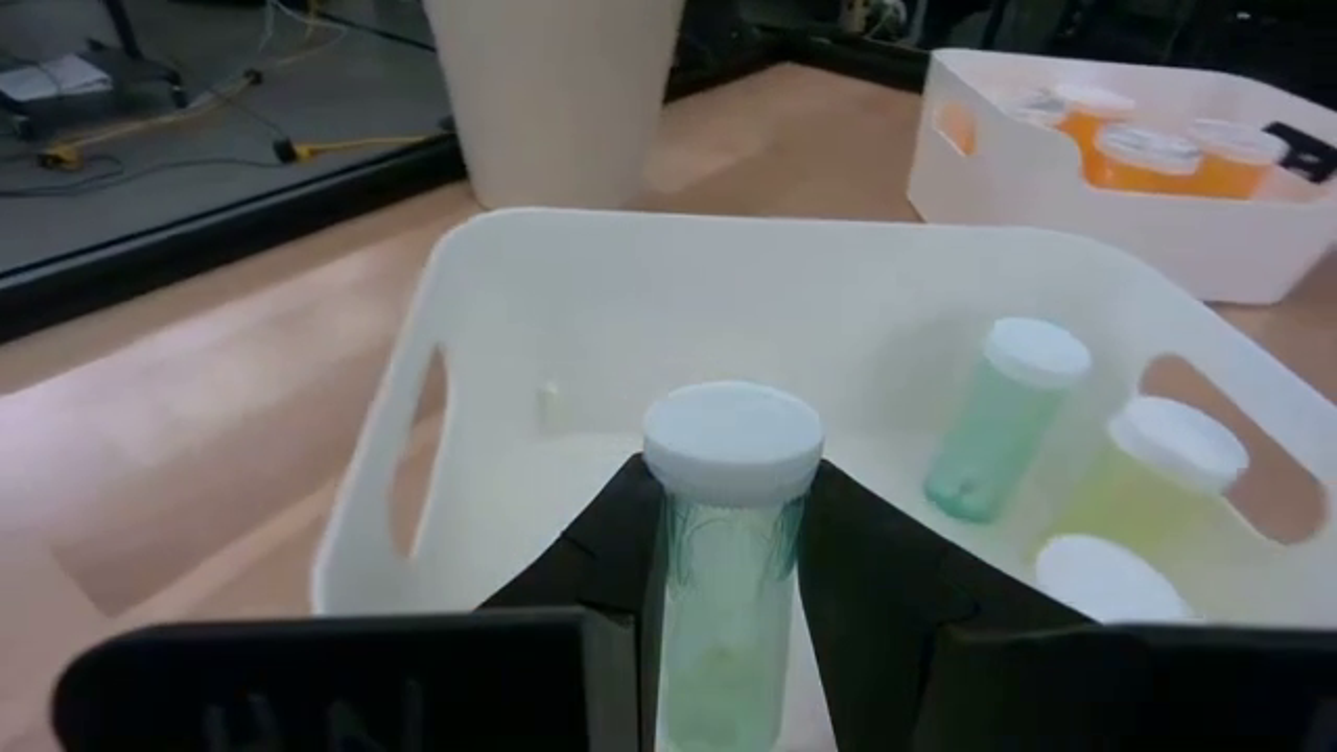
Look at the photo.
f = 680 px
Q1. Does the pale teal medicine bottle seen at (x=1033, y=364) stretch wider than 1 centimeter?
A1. Yes.

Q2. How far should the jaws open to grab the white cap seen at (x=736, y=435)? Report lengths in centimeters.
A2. It's about 2.5 centimeters across.

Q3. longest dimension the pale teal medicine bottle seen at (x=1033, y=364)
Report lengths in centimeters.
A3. It measures roughly 6.7 centimeters.

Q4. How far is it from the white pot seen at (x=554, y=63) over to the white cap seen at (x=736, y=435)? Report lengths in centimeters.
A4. It's about 25.5 centimeters.

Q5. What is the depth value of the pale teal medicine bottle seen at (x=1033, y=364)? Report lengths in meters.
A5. Close to 0.180 meters.

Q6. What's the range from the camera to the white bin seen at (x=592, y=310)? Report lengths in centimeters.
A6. 20.4 centimeters.

